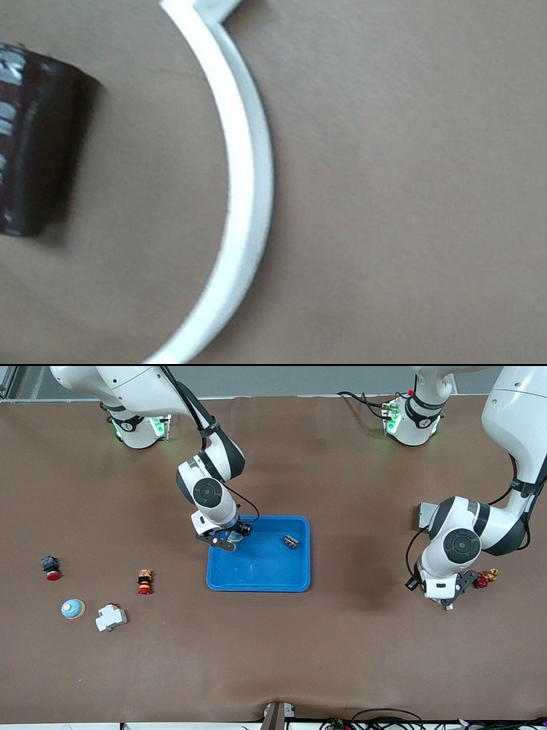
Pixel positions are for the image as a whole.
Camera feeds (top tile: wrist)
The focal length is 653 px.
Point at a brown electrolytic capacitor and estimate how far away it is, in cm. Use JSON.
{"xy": [20, 139], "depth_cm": 21.1}
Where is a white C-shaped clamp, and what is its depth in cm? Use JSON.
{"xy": [240, 197], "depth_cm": 20.4}
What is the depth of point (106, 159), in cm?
23.5
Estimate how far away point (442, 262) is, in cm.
21.8
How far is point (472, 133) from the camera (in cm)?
21.2
